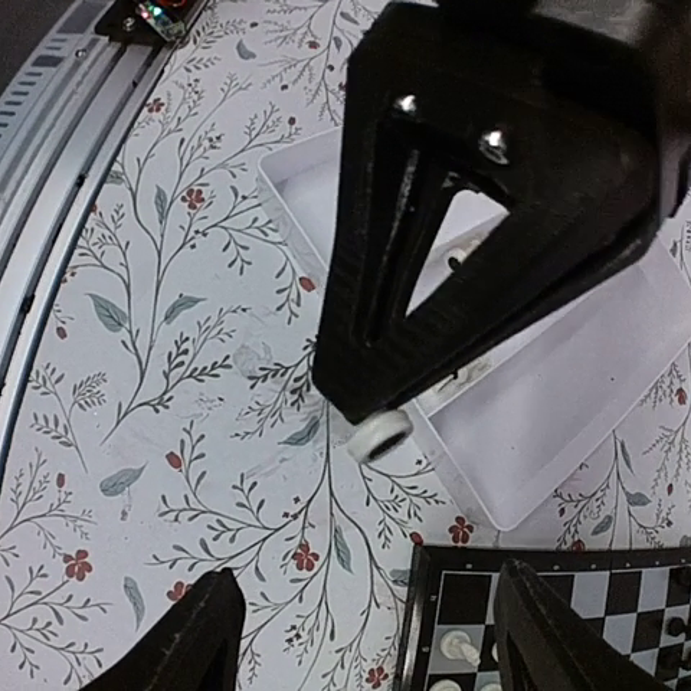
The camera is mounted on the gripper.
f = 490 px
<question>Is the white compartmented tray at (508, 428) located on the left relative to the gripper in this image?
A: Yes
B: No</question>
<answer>B</answer>
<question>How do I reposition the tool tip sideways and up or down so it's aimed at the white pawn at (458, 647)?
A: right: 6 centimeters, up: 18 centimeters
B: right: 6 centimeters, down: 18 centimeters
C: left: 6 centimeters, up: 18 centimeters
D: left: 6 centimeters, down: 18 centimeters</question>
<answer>B</answer>
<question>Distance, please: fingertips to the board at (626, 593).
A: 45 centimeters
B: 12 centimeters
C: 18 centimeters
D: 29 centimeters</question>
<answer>D</answer>
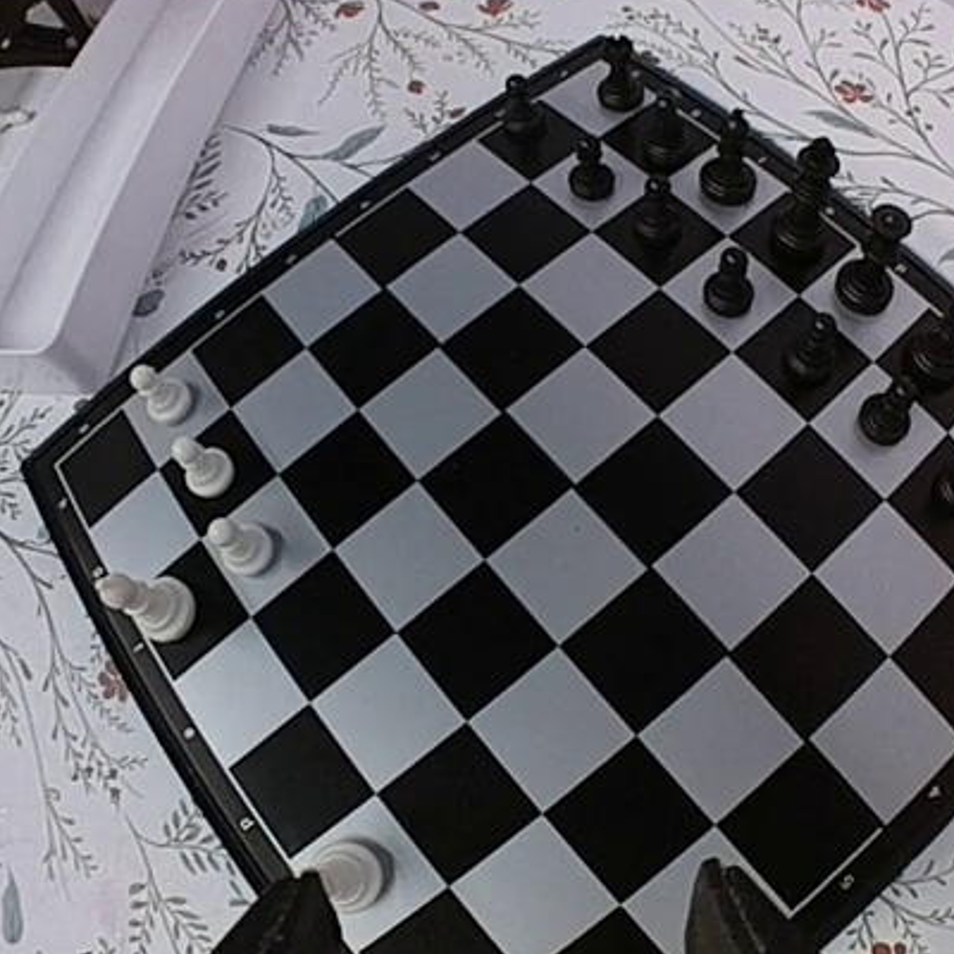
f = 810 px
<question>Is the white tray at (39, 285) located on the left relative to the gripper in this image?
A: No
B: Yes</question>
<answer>B</answer>
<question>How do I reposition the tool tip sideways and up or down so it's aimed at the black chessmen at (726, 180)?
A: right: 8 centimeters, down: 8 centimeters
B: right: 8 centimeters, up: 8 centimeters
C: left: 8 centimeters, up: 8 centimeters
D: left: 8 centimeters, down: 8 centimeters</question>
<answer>B</answer>
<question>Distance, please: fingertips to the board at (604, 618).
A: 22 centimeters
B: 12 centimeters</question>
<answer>B</answer>
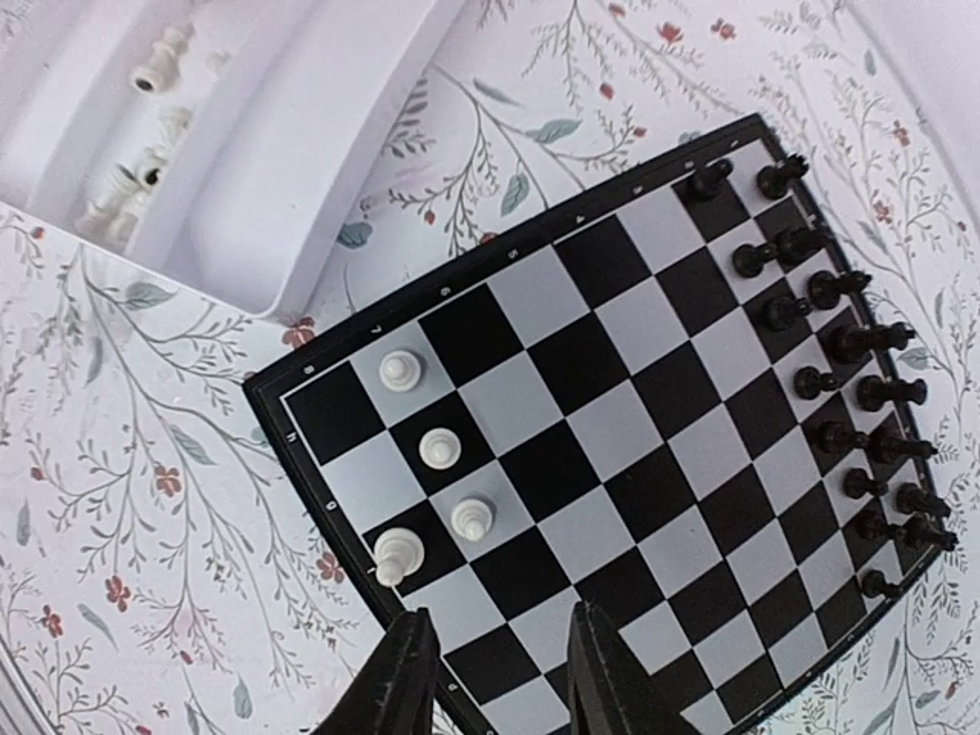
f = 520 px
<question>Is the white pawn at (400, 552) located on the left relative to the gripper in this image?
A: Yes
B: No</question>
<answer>A</answer>
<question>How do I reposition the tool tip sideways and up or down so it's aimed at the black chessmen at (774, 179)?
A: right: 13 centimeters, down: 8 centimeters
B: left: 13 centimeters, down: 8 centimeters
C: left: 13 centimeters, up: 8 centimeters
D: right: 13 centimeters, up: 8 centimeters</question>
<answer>D</answer>
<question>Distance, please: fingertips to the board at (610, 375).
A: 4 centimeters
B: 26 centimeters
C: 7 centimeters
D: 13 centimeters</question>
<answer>D</answer>
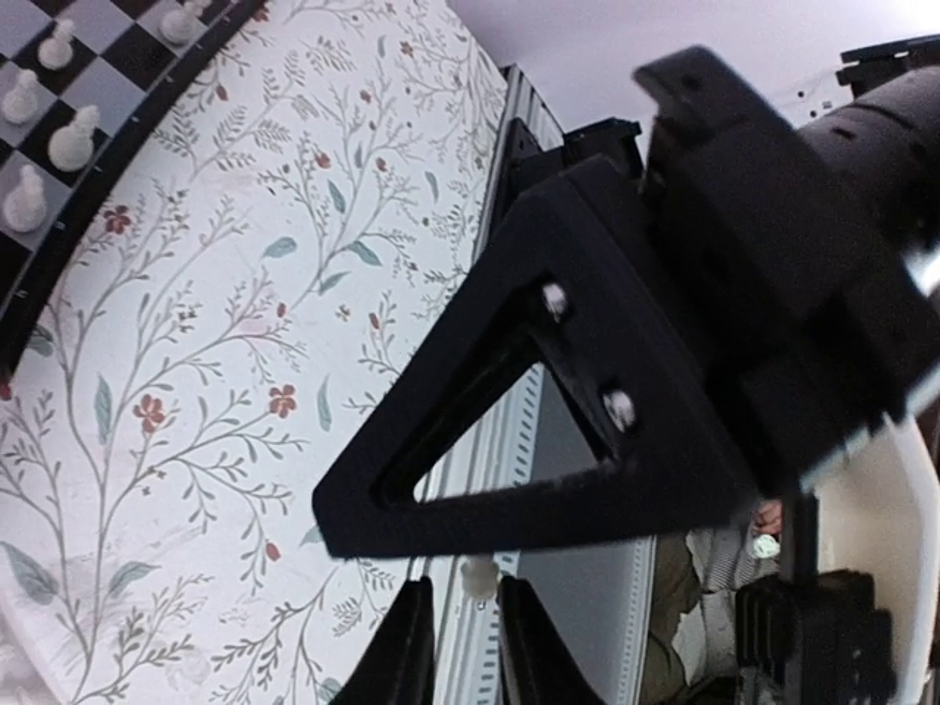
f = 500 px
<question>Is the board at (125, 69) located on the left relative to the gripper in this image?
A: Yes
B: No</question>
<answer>A</answer>
